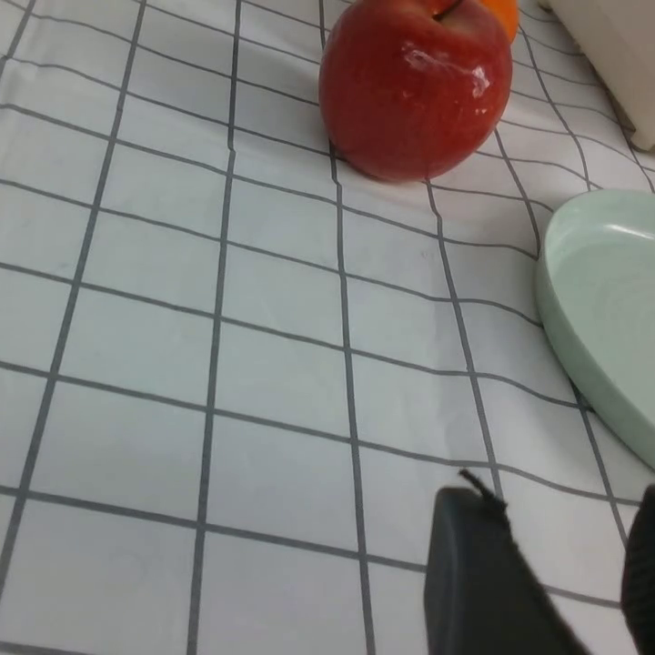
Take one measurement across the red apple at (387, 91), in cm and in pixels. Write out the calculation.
Real span ≈ 7.7 cm
Endpoints: (318, 91), (509, 91)
Apparent span = 509 - 318 = 191 px
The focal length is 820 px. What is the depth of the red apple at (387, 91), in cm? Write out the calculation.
Distance from the camera = focal length * real span / apparent span = 820 * 7.7 / 191 = 33.1 cm
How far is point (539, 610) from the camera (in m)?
0.086
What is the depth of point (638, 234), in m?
0.397
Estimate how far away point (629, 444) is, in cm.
29.3
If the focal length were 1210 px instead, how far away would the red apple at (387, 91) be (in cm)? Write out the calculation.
Distance from the camera = focal length * real span / apparent span = 1210 * 7.7 / 191 = 48.8 cm
